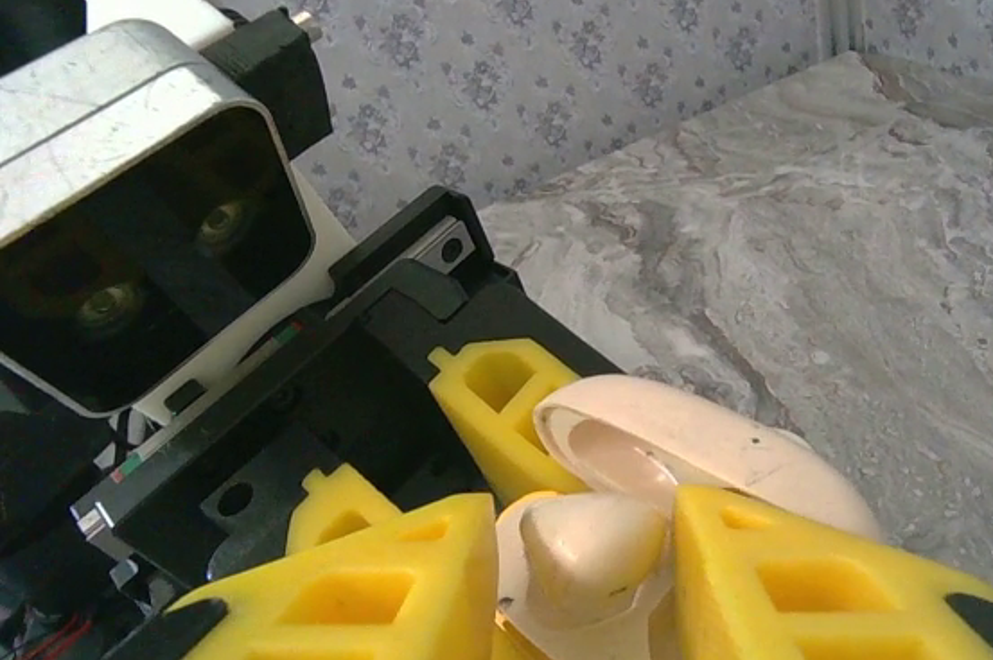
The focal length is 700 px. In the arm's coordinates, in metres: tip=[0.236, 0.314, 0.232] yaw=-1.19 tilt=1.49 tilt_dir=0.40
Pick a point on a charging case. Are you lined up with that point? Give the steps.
Charging case: at (640, 438)
Where the gripper would land if it went straight down: (588, 533)
Offset right in the picture ≈ 0.009 m
Offset up in the picture ≈ 0.012 m
Picture right, in the arm's axes = (cos(yaw), sin(yaw)) = (cos(-1.19), sin(-1.19)) = (0.372, -0.928)
Picture up, in the arm's axes = (-sin(yaw), cos(yaw)) = (0.928, 0.372)
Move = offset right × picture right + offset up × picture up = 0.009 × (0.372, -0.928) + 0.012 × (0.928, 0.372) = (0.014, -0.004) m
New position = tip + move = (0.236, 0.314) + (0.014, -0.004) = (0.250, 0.310) m
Distance to move = √(0.014² + (-0.004)²) = 0.015 m
Lined up (within 0.02 m)? 0.015 < 0.02, so yes
